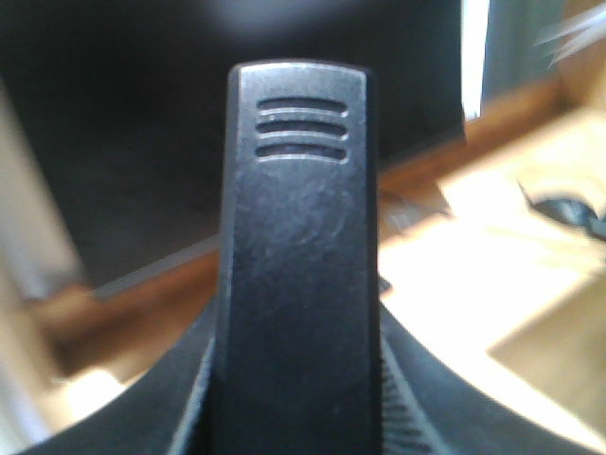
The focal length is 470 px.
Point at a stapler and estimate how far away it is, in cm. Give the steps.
Location: (298, 246)
Edges: (221, 258), (376, 258)
Size in the image = 376 − 221 = 155 px
Physical size ≈ 2.9 cm
Depth = focal length × physical size ÷ size in the image = 470 × 2.9 ÷ 155 = 8.8 cm
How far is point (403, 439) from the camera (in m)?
0.061
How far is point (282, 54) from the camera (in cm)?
49.5
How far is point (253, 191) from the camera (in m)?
0.089
